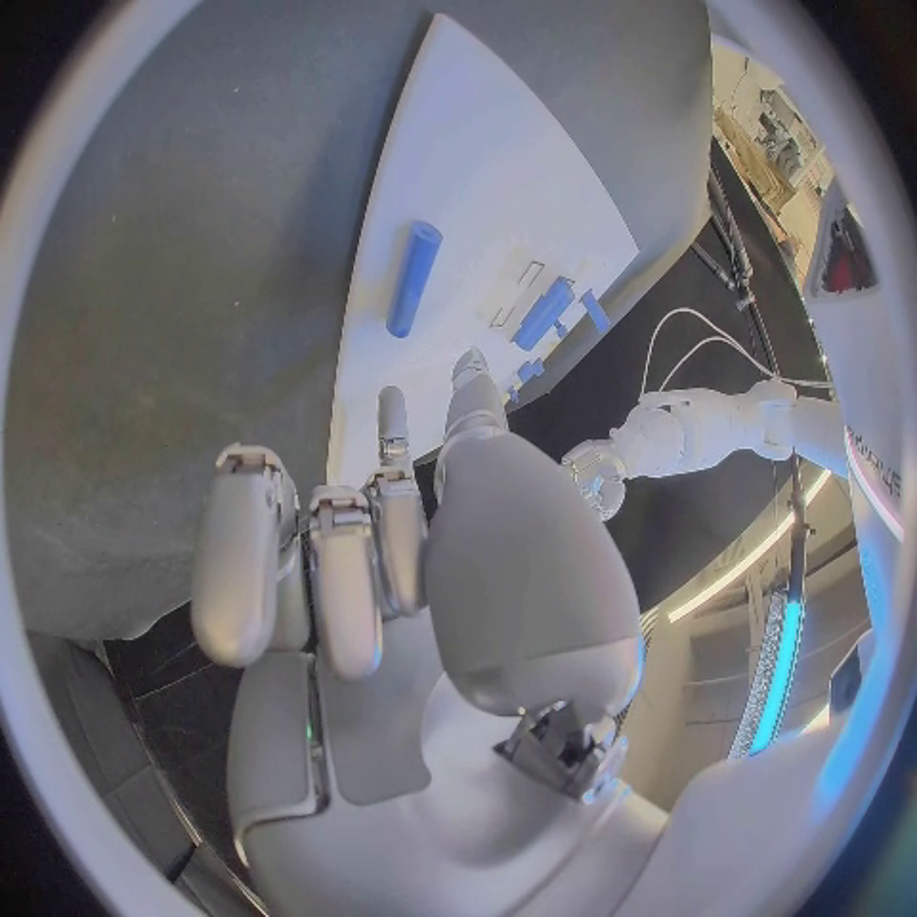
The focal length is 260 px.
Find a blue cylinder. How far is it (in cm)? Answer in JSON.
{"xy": [425, 239], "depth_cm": 9.3}
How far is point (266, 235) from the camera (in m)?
0.064
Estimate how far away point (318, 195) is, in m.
0.066
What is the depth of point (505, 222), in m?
0.124
